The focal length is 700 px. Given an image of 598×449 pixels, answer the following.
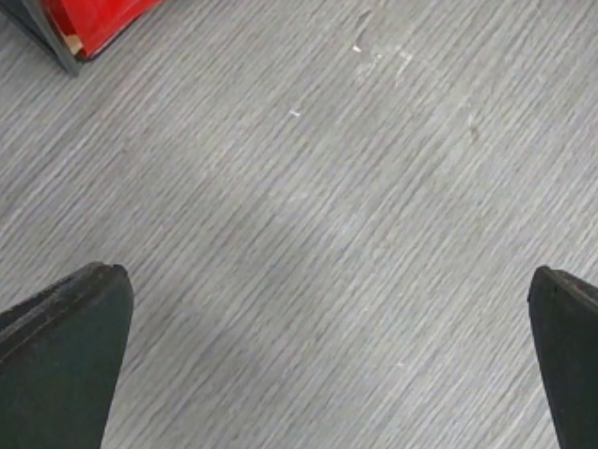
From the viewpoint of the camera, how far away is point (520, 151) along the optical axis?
0.275 m

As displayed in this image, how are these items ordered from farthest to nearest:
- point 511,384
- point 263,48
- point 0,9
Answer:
1. point 511,384
2. point 263,48
3. point 0,9

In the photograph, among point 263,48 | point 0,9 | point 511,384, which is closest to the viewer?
point 0,9

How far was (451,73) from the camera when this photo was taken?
26.9 centimetres

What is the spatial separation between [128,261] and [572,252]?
0.571 ft

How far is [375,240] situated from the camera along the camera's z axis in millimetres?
264

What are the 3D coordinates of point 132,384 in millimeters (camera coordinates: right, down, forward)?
(-57, 55, 247)

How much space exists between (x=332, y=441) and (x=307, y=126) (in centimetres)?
11.7

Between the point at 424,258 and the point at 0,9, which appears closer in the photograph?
the point at 0,9

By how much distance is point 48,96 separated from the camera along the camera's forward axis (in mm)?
241

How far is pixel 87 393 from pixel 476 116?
0.635 feet

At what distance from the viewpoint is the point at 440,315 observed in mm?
269

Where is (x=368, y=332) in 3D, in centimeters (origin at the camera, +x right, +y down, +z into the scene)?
(2.6, 4.1, 26.3)

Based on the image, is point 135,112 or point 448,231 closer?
point 135,112

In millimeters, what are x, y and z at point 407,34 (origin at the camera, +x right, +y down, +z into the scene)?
(42, -74, 265)

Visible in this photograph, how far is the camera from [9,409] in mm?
99

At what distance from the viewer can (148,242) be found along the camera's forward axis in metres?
0.248

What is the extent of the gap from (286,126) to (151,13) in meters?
0.062

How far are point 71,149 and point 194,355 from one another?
0.083m

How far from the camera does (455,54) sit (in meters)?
0.269

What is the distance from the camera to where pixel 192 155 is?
250 mm

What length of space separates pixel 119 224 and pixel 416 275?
11.1 centimetres
